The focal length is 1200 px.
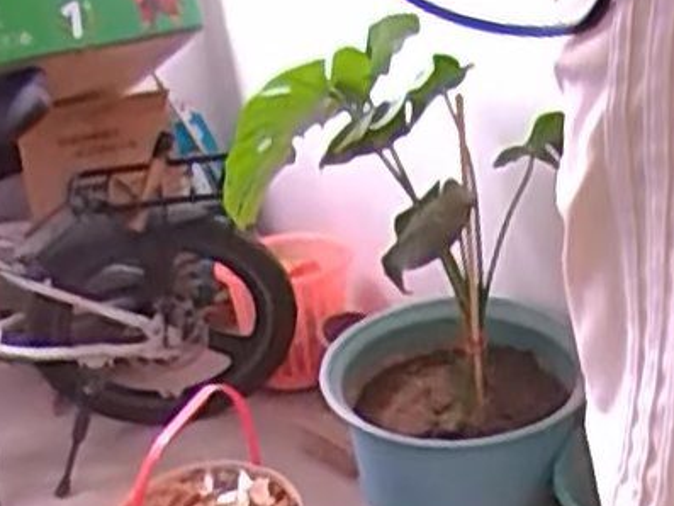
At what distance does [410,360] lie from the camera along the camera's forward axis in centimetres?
213.1

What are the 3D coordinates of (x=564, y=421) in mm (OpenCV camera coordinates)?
(355, 264, 1847)

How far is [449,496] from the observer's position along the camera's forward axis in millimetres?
1993

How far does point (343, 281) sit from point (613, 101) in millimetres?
2076

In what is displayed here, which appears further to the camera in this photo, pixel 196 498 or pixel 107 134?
pixel 107 134

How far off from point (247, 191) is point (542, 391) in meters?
0.584

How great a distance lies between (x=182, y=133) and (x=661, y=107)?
2442 millimetres

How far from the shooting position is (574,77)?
438 mm

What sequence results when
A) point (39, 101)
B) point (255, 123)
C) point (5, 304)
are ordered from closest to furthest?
point (255, 123) → point (39, 101) → point (5, 304)

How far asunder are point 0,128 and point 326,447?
869mm

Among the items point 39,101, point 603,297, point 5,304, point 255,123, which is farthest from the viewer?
point 5,304

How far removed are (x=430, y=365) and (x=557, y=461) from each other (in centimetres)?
32.3

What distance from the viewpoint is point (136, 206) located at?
2.205 metres

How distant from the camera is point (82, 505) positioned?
2270 millimetres

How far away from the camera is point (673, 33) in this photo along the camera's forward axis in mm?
381

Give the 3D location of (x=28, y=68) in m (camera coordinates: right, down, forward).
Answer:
(-0.519, -0.310, 2.062)

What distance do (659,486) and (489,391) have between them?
1598mm

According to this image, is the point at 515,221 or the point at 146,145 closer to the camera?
the point at 515,221

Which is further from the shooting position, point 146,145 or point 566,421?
point 146,145

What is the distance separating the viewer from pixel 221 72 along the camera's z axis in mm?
2945

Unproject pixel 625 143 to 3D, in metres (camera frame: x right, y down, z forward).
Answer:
(0.102, -0.039, 0.415)

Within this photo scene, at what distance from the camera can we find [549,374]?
79.99 inches

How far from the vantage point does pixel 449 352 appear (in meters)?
2.065
